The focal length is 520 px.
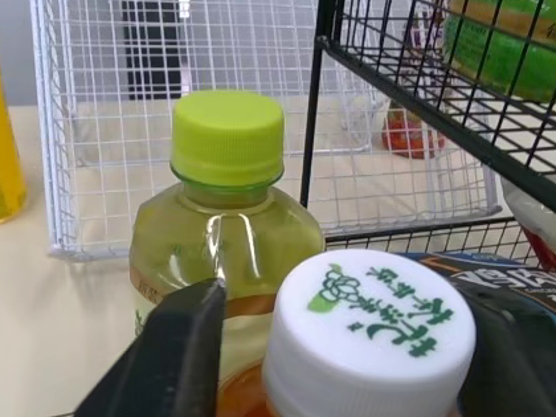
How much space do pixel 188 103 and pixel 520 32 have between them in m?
0.11

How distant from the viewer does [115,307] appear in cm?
30.3

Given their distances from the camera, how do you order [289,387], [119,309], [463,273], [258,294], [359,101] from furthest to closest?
[359,101] → [119,309] → [463,273] → [258,294] → [289,387]

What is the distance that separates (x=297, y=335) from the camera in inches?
2.89

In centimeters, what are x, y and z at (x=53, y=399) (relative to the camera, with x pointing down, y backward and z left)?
(9.2, -24.7, 10.9)

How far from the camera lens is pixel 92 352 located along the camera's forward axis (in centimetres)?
27.3

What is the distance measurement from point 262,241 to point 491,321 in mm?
76

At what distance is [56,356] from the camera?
0.882 ft

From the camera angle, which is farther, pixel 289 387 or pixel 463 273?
pixel 463 273

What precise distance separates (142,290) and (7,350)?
0.552ft

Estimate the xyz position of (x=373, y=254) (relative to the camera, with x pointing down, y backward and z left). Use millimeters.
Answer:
(8, -94, -17)

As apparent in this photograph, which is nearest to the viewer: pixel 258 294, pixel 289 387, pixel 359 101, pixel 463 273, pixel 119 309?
pixel 289 387

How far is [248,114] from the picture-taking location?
139mm

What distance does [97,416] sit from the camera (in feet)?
0.21

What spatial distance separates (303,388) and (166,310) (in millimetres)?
25

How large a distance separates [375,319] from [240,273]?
0.231ft

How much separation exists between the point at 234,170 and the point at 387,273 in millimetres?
60

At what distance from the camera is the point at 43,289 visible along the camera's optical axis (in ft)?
1.03

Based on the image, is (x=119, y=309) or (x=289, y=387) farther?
(x=119, y=309)

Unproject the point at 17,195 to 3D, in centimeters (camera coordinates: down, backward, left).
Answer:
(-0.9, -37.2, 18.4)

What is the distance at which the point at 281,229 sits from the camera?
0.487ft

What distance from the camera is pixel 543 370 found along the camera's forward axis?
0.07m

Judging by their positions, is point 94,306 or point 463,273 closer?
point 463,273
